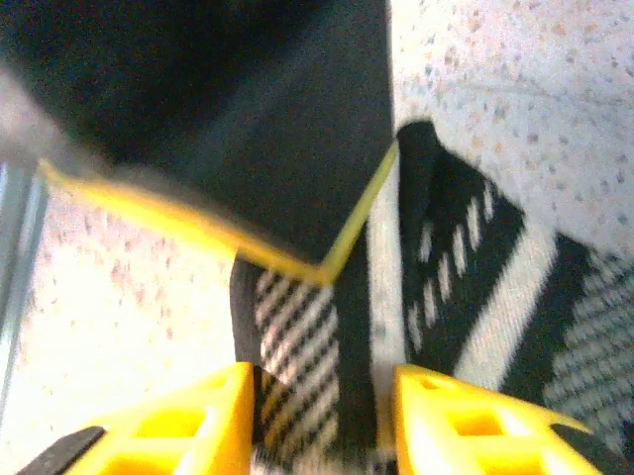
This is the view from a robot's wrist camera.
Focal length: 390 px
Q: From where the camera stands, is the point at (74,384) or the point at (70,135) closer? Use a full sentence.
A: Between the point at (70,135) and the point at (74,384), the nearer to the camera turns out to be the point at (70,135).
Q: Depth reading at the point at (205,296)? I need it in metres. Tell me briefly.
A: The depth of the point at (205,296) is 0.133 m.
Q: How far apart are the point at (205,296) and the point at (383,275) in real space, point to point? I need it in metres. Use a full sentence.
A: A string stretched from the point at (205,296) to the point at (383,275) would measure 0.064 m.
